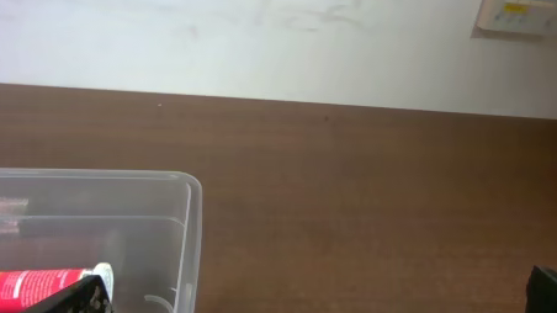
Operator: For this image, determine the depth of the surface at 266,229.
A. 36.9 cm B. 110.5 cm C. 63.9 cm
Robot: A
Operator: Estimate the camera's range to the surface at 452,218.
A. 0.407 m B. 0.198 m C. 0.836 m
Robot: A
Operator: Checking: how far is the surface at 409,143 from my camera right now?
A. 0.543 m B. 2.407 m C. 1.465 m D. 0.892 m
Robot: A
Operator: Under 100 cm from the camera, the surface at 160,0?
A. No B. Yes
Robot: B
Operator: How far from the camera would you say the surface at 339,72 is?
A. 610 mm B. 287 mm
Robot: A
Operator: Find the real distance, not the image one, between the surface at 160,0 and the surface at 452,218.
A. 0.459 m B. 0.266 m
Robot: A
